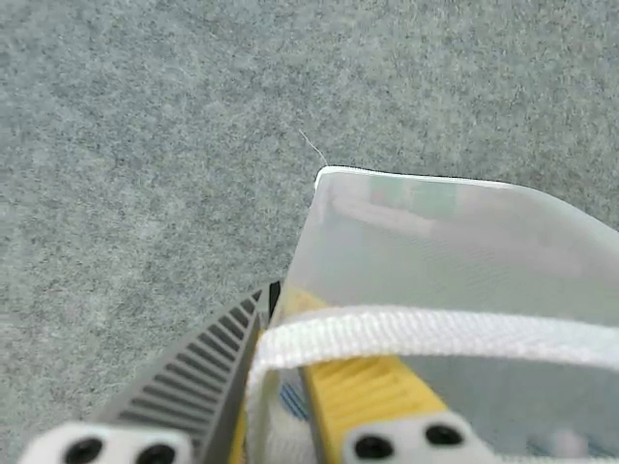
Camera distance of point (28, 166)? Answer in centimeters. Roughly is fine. I'd say 25 centimeters.
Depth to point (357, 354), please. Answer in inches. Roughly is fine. It's about 3 inches away.
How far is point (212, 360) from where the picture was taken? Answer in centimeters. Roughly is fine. About 7 centimeters.
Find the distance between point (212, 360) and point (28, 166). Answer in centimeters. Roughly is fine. Looks like 23 centimeters.
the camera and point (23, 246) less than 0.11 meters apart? no
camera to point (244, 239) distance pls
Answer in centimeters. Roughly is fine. That's 27 centimeters.
